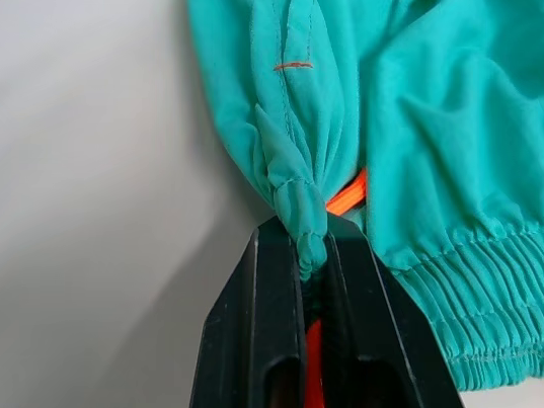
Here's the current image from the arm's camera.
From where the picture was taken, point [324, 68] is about 0.110 m away.
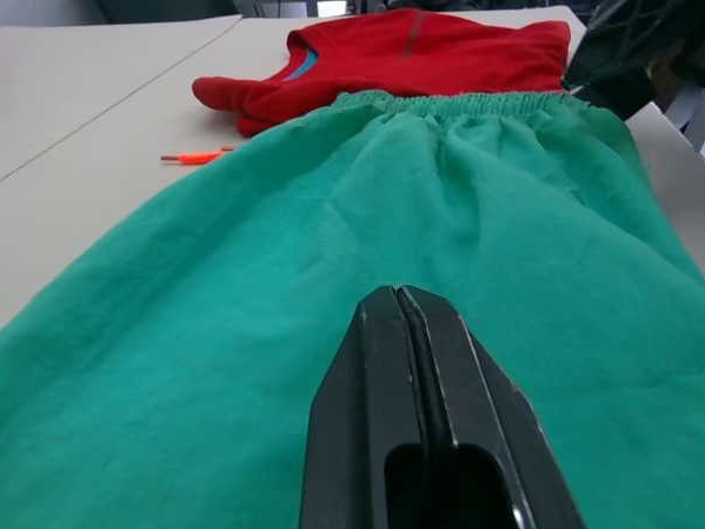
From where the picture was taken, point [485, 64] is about 0.312 m away.
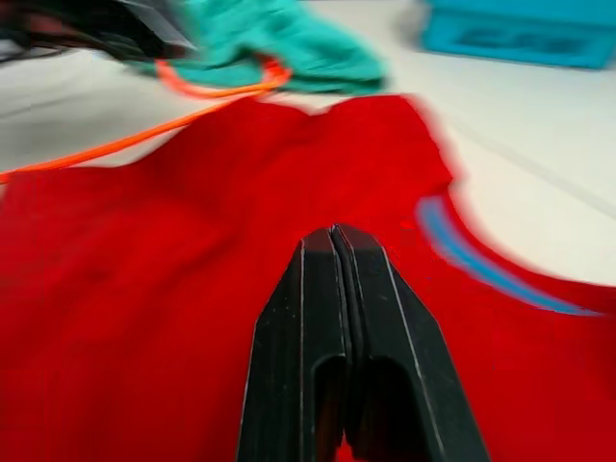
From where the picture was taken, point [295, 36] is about 0.361 m away.
